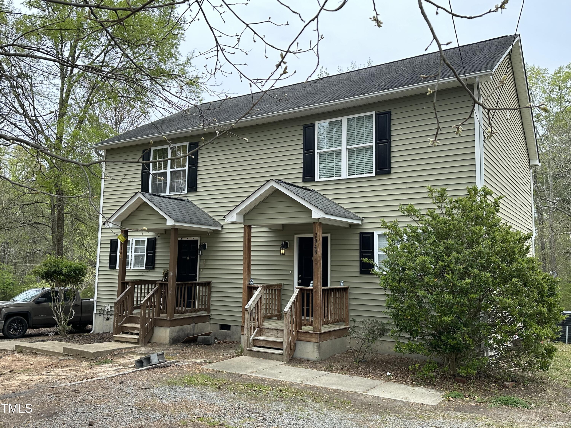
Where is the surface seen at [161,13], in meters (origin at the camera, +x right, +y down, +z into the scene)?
(-3.32, -5.38, 12.20)

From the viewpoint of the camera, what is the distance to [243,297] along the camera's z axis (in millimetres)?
10031

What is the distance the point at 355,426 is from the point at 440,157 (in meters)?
5.86

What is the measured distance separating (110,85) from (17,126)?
113 cm

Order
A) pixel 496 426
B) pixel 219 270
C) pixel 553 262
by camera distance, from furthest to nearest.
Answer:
1. pixel 553 262
2. pixel 219 270
3. pixel 496 426

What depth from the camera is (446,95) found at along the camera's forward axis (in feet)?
30.3

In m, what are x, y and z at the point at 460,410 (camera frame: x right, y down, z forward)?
(2.29, 2.58, 5.98)

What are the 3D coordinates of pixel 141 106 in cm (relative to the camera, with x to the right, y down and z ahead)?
(-179, -134, 566)

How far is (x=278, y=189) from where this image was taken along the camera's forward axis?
959 cm

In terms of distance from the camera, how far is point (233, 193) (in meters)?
12.1

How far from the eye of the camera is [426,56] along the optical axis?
12.2 m

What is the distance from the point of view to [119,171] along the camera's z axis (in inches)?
564

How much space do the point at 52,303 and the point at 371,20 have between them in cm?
1357

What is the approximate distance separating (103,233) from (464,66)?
1143 cm

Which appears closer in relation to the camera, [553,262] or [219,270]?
[219,270]

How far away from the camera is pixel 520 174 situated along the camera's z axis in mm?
13047

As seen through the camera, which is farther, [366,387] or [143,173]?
[143,173]

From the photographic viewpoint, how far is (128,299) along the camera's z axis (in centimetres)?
1178

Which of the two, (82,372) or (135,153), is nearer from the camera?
(82,372)

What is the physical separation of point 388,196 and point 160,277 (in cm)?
691

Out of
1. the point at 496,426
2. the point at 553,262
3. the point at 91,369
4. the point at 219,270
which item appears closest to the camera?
the point at 496,426

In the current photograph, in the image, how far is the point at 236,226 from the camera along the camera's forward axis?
1192cm

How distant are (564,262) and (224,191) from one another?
1944 centimetres
